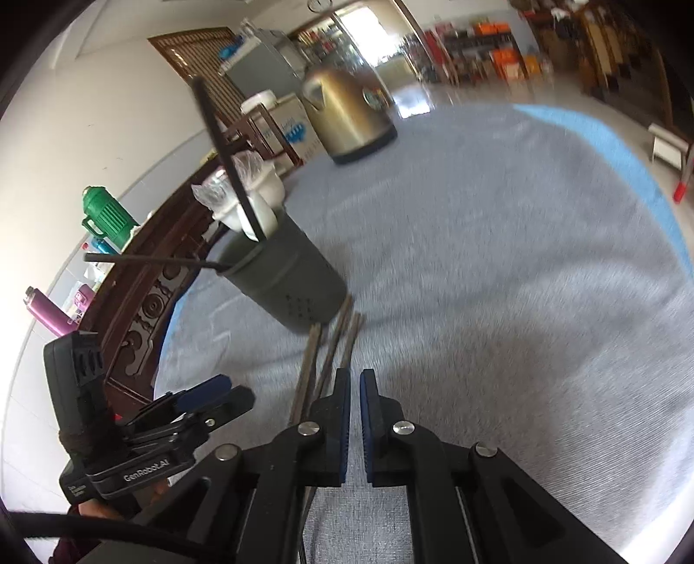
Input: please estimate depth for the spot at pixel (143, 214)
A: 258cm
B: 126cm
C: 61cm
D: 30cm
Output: B
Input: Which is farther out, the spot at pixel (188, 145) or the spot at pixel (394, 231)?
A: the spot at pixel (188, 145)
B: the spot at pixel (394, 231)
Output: A
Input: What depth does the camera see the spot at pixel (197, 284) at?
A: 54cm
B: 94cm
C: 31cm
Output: A
